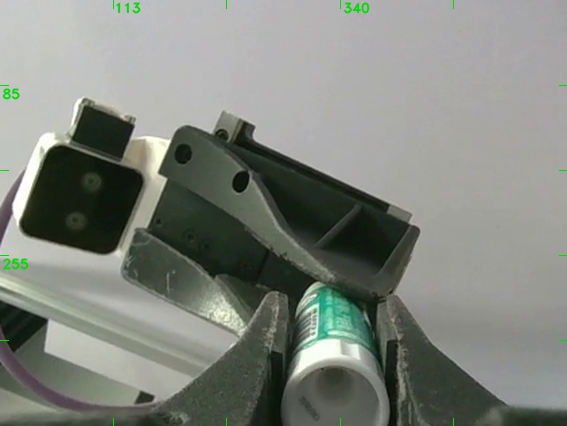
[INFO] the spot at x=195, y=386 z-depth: 93 mm
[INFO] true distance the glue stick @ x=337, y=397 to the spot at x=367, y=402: 5 mm
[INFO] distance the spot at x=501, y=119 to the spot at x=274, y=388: 615 mm
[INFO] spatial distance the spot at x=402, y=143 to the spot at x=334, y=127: 83 mm
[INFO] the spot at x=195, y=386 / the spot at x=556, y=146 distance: 646 mm
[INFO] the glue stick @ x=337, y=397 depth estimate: 104 mm
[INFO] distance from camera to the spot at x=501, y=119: 647 mm
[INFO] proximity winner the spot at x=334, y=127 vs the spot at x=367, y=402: the spot at x=367, y=402
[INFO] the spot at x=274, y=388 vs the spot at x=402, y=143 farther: the spot at x=402, y=143
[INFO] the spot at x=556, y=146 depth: 642 mm
